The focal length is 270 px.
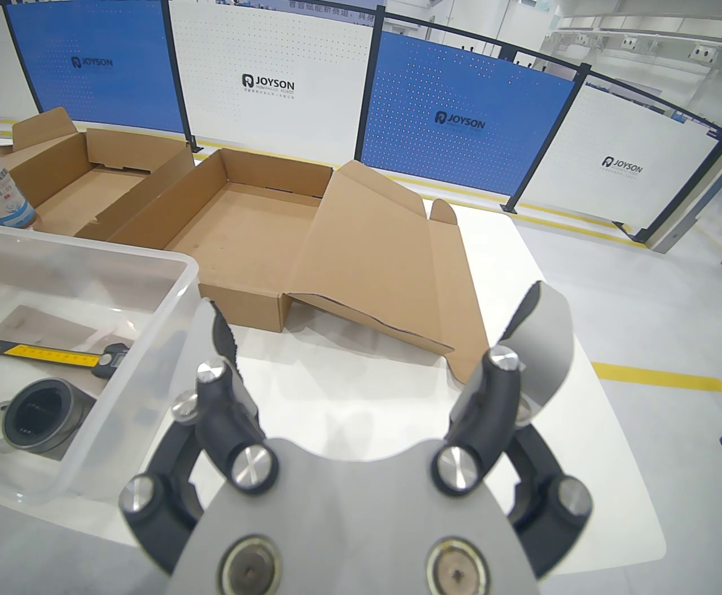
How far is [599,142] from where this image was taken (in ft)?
6.550

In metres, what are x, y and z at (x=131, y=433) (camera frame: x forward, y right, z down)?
(0.187, -0.168, 0.108)

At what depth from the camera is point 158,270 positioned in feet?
0.835

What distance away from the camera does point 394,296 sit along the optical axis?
32.3cm

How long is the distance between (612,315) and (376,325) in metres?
2.080

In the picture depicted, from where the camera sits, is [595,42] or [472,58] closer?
[472,58]

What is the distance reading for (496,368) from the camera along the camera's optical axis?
0.257 feet

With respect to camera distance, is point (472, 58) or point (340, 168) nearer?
point (340, 168)

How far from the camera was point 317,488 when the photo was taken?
5.5 centimetres

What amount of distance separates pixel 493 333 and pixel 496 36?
10.154 feet

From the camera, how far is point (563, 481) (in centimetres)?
6.4

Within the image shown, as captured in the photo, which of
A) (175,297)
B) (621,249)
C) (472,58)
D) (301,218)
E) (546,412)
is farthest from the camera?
(621,249)

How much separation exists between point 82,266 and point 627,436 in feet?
5.923

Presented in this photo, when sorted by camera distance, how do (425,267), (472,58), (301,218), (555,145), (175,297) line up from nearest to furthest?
(175,297) → (425,267) → (301,218) → (472,58) → (555,145)

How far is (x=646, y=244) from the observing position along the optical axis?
2.415 m

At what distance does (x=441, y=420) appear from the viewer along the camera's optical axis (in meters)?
0.278

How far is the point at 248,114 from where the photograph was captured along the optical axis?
218.4 centimetres

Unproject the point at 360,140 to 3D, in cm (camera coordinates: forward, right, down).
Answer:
(224.2, 1.2, -122.7)

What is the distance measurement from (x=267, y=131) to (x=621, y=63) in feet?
10.855

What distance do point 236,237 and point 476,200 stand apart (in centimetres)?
248.1

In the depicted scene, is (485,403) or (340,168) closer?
(485,403)

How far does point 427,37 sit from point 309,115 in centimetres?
101.6

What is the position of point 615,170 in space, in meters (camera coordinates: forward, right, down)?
(2.121, 2.149, -0.977)
